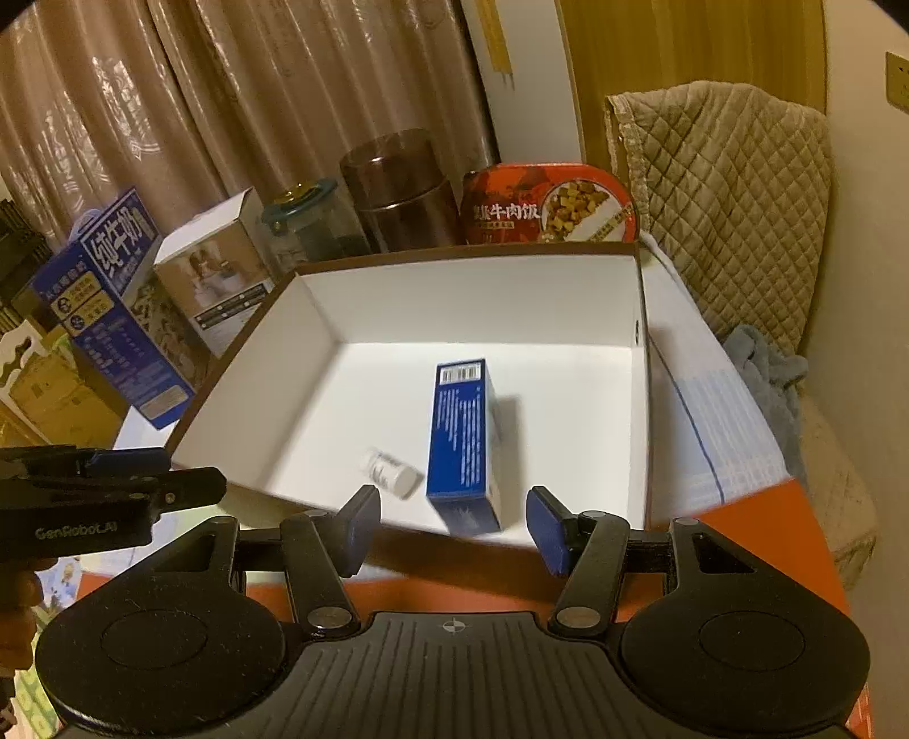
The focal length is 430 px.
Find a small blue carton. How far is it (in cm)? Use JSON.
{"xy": [462, 488], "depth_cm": 26.1}
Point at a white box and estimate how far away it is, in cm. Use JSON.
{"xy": [329, 373], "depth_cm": 46.7}
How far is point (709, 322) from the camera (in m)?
0.609
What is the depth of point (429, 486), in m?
0.268
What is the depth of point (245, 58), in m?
0.872
